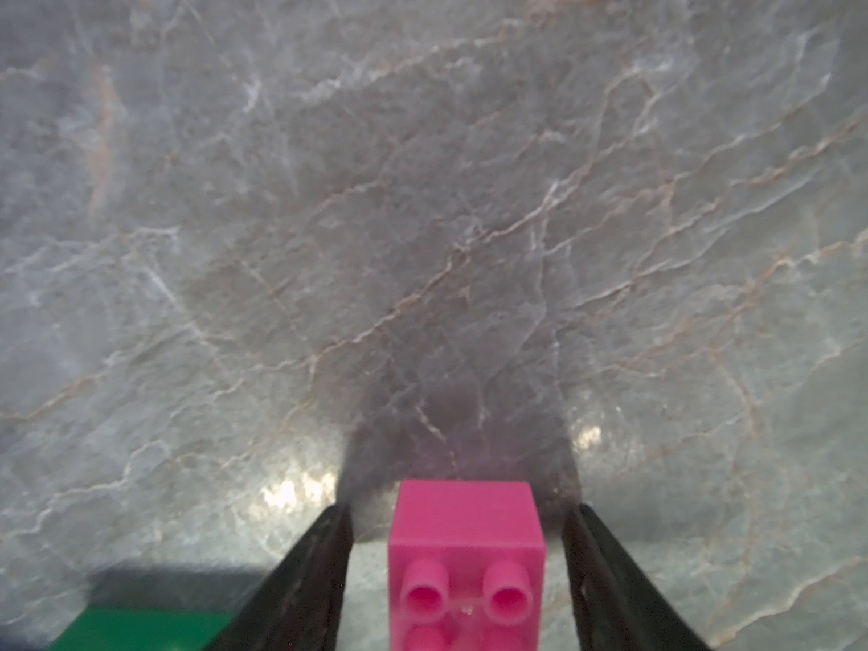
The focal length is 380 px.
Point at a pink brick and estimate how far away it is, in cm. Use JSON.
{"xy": [468, 546], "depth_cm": 7.5}
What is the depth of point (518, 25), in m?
0.072
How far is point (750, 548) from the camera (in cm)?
9.7
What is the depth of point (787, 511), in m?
0.095
